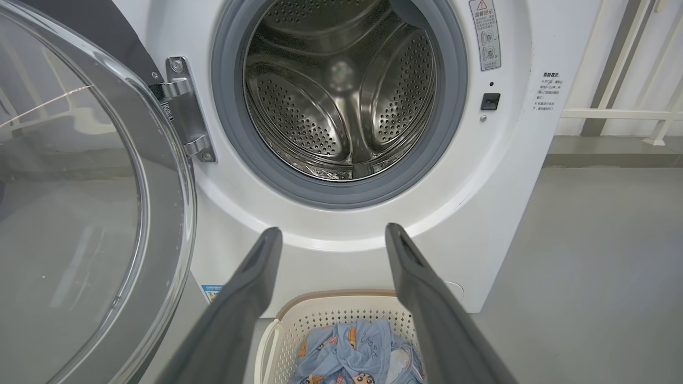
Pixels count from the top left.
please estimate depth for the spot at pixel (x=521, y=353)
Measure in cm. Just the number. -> 48.6
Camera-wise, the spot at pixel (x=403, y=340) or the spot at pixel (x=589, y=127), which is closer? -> spot at pixel (x=403, y=340)
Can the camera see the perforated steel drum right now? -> Yes.
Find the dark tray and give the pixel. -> No dark tray in view.
